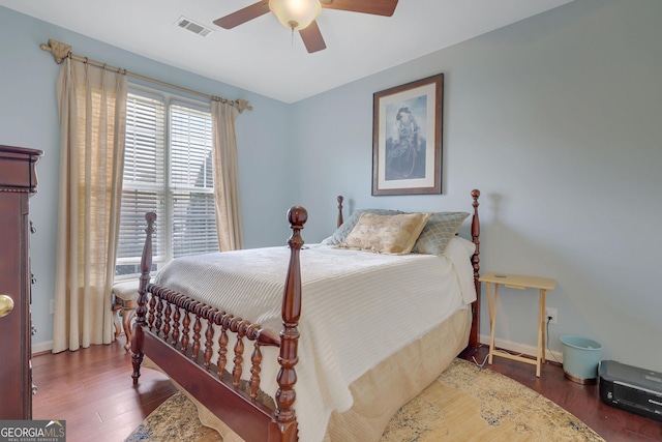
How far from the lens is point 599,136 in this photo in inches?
86.4

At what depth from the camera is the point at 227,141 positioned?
362 cm

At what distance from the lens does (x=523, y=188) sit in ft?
8.24

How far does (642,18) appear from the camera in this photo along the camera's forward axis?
6.73 feet

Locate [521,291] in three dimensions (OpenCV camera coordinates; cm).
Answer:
(153, 56, 254)

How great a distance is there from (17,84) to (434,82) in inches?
135

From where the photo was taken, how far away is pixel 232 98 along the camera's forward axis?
377cm

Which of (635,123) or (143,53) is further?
(143,53)

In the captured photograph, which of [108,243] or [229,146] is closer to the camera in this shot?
[108,243]

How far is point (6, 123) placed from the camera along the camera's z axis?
7.82ft

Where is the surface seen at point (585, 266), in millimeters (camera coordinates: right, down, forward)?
(1808, 323, 2244)

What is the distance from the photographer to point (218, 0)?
227 cm

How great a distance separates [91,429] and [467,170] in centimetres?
310

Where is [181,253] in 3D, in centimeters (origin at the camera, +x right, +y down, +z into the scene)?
(-159, 34, 336)

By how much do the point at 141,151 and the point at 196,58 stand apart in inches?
41.7

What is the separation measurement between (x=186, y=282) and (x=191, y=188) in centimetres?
189

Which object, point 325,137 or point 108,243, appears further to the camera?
point 325,137

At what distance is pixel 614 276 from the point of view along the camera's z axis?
2.14 metres

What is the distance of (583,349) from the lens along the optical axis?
208 cm

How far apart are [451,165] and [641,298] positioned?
1.61 m

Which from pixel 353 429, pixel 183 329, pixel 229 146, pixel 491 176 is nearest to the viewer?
pixel 353 429

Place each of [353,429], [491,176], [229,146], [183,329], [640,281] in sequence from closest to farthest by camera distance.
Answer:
[353,429] < [183,329] < [640,281] < [491,176] < [229,146]

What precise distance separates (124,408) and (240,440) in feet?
2.94
